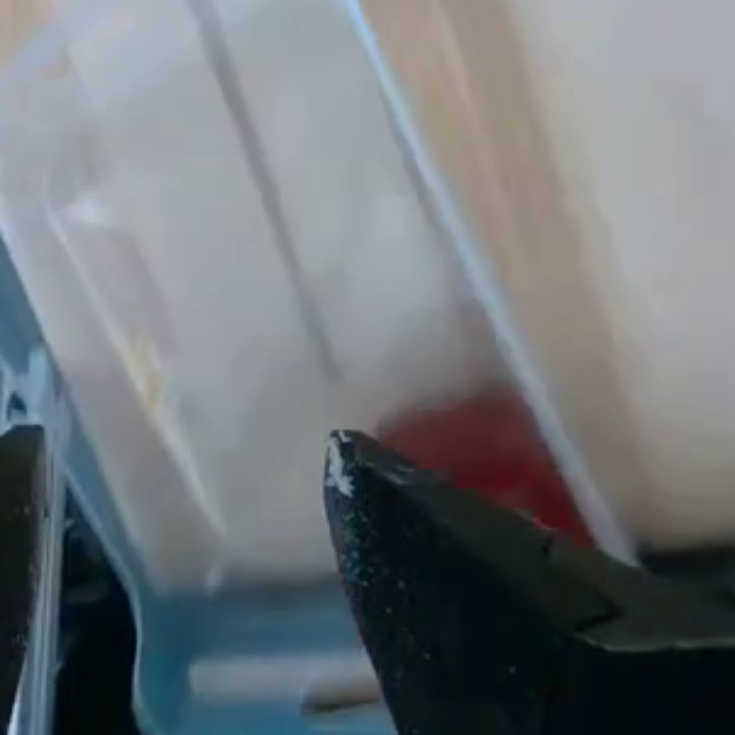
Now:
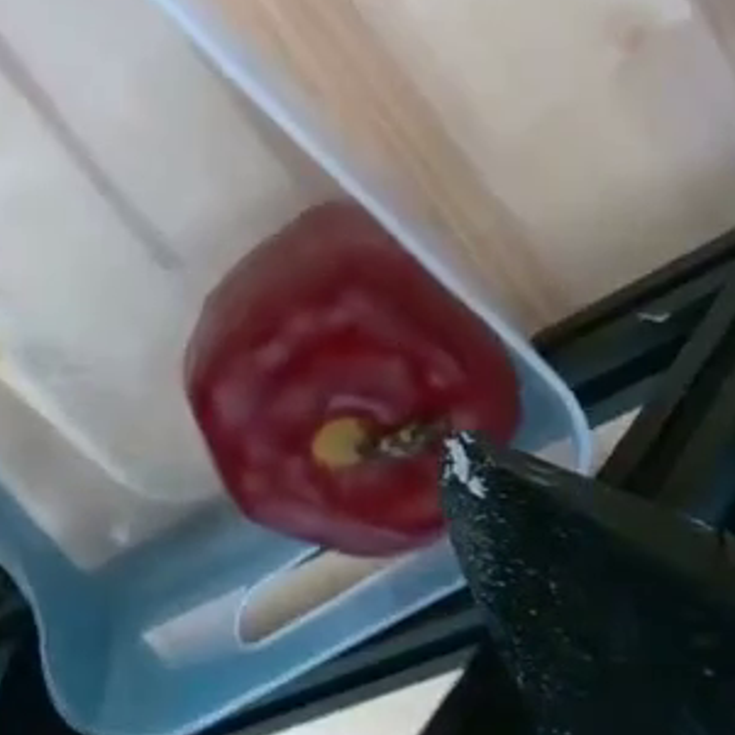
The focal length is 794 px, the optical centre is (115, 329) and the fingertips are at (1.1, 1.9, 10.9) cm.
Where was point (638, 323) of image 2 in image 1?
[728, 571]
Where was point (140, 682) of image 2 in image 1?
[201, 713]
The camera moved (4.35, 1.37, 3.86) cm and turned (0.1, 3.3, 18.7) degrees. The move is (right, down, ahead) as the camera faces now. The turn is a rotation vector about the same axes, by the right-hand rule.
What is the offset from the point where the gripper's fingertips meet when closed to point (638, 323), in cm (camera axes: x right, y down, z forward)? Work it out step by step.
Same point in image 1: (728, 571)
Lens distortion: small
With the camera's turn undone = (728, 571) rotated by (-0.1, -3.3, -18.7) degrees = (701, 369)
Parallax in x = 701 - 638 = 63 px
Pixels from centre = 701 - 115 = 586 px
Depth = (focal length * move right - pixels from centre * move ahead) / parallax = (794 * 4.35 - 586 * 3.86) / 63 = (3453.9 - 2261.96) / 63 = 1191.94 / 63 = 18.9 cm
Right of the camera: about 12.6 cm
Down from the camera: about -0.1 cm
Offset = (right, down, depth) - fingertips = (12.6, -0.1, 18.9) - (1.1, 1.9, 10.9) = (11.5, -2.0, 8.0) cm
Between the fingers? no
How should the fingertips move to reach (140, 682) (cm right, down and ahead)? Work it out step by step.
Same point in image 1: (201, 713)
Lens distortion: small
With the camera's turn undone = (201, 713) rotated by (-0.1, -3.3, -18.7) degrees = (273, 671)
Parallax in x = 273 - 140 = 133 px
Pixels from centre = 273 - 115 = 158 px
Depth = (focal length * move right - pixels from centre * move ahead) / parallax = (794 * 4.35 - 158 * 3.86) / 133 = (3453.9 - 609.88) / 133 = 2844.02 / 133 = 21.4 cm
Right of the camera = (x - centre x) * depth / focal length = (140 - 115) * 21.4 / 794 = 0.7 cm
Down from the camera = (y - centre y) * depth / focal length = (682 - 329) * 21.4 / 794 = 9.5 cm
Offset = (right, down, depth) - fingertips = (0.7, 9.5, 21.4) - (1.1, 1.9, 10.9) = (-0.4, 7.6, 10.5) cm
Between the fingers? no
